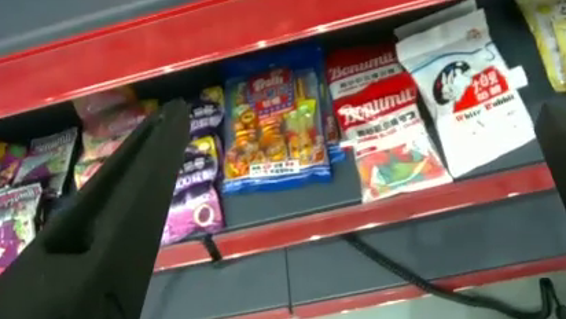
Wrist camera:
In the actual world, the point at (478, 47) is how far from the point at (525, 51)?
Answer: Around 9.0 centimeters.
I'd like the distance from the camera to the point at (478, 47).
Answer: Around 61.9 centimeters.
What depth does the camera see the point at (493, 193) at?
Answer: Around 61.3 centimeters.
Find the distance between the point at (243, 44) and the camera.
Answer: Around 29.7 centimeters.
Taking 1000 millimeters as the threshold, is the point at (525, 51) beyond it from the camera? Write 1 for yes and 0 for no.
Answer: 0
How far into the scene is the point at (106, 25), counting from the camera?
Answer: Around 30.2 centimeters.
